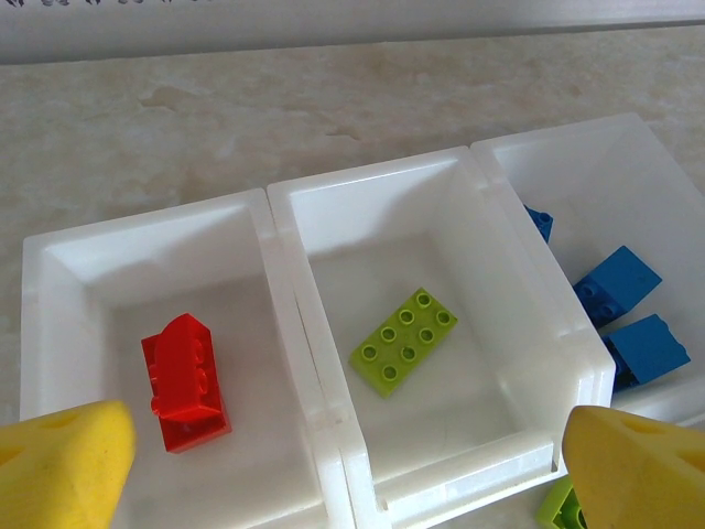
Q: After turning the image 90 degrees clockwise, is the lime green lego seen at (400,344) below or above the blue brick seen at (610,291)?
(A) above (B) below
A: A
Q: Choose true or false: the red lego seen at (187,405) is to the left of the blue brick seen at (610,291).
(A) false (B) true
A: B
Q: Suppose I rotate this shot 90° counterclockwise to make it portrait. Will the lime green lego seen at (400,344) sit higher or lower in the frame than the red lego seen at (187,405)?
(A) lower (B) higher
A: B
